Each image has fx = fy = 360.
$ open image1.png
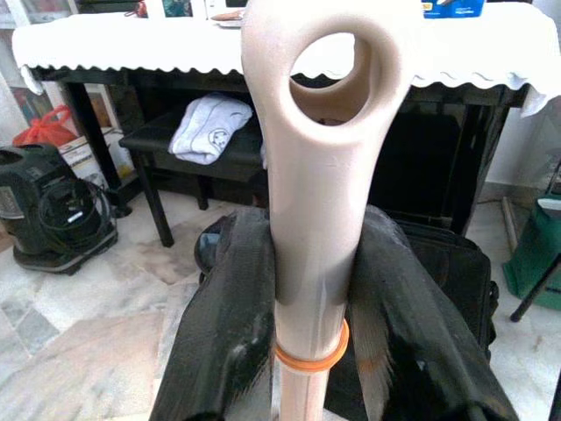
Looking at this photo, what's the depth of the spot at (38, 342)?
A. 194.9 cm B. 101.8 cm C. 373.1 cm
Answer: B
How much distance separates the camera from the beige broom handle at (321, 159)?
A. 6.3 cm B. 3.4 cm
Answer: A
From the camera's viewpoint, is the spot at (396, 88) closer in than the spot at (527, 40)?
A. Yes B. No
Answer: A
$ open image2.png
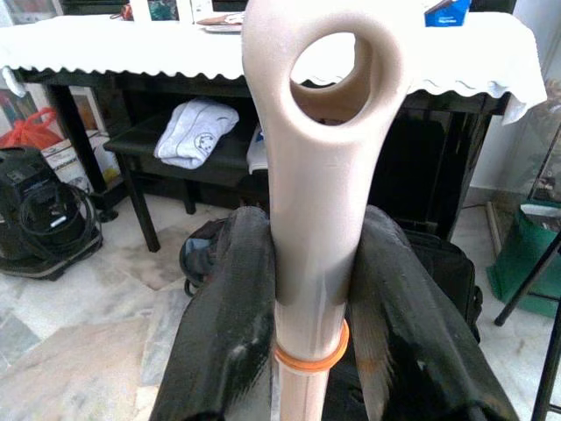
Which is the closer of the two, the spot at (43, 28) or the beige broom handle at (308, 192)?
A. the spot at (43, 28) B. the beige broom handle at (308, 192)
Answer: B
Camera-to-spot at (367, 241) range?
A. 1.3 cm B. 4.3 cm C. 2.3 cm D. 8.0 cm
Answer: D
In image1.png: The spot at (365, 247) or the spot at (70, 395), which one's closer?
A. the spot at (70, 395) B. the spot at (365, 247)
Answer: B
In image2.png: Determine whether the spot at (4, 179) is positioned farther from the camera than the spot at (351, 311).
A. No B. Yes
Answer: B
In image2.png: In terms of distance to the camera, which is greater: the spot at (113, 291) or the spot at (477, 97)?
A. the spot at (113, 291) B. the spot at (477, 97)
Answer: A
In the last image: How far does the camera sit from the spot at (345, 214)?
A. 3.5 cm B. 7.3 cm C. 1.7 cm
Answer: B
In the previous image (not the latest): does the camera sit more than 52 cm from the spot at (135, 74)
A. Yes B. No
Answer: A
